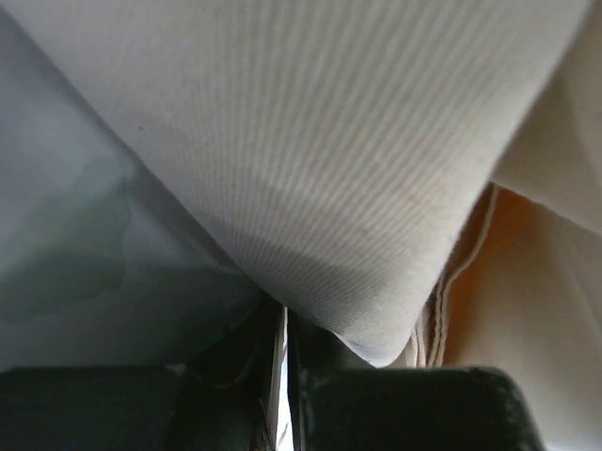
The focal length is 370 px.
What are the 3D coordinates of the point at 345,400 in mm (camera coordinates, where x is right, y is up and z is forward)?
(3, -15, 32)

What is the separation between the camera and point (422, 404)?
0.03m

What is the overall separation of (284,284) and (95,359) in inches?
1.69

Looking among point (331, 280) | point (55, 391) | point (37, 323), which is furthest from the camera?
point (331, 280)

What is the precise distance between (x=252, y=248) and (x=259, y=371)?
0.085 ft

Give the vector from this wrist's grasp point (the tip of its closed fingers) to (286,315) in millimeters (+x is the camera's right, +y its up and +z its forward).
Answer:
(2, -3, -34)

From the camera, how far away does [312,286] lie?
0.286ft

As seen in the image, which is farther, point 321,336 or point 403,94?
point 321,336

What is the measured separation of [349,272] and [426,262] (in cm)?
1.6

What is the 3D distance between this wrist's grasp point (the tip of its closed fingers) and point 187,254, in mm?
68

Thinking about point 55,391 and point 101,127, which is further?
point 101,127

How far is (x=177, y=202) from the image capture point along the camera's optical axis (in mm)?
77

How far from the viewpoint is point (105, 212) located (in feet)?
0.21

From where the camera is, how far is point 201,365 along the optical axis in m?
0.07

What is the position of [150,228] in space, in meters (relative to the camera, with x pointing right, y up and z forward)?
(-0.031, 0.000, 0.073)

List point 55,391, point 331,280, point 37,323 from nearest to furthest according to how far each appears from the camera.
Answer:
point 55,391 < point 37,323 < point 331,280

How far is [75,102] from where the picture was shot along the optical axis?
0.175 feet

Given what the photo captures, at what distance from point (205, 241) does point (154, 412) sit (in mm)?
61

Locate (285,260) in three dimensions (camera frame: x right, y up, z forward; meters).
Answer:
(-0.005, -0.007, 0.080)

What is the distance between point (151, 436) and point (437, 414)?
0.079 feet

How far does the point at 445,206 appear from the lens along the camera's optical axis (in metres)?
0.06

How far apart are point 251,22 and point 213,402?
0.04 meters

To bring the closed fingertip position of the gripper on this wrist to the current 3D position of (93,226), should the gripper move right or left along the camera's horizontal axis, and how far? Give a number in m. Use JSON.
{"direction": "left", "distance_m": 0.028}

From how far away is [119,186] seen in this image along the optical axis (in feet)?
0.21

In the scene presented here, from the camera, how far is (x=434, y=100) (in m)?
0.05

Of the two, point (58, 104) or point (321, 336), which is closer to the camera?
point (58, 104)
